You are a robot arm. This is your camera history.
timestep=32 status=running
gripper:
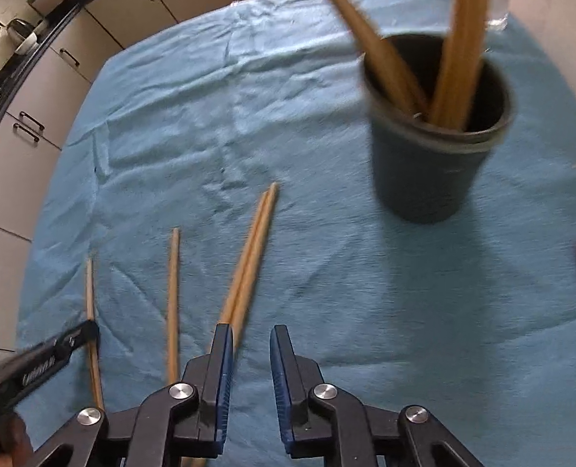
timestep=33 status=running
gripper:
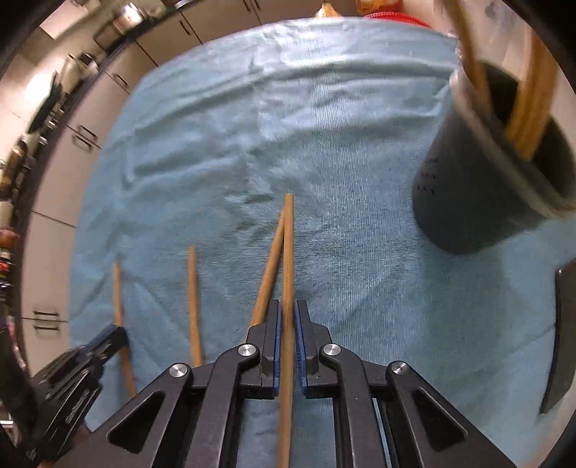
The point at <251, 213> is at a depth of 15.2 centimetres.
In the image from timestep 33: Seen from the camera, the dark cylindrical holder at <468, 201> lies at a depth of 7.0 centimetres.
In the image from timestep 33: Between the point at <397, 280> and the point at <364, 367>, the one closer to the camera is the point at <364, 367>.
